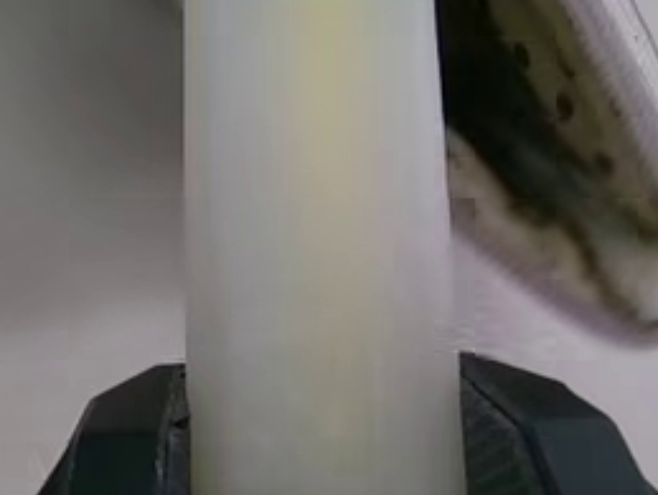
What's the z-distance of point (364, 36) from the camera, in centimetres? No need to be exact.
10
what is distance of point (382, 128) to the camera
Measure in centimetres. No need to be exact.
9
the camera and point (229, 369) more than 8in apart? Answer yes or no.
no
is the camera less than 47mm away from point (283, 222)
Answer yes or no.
no
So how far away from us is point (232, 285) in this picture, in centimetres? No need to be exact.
9
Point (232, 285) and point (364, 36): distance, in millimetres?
27
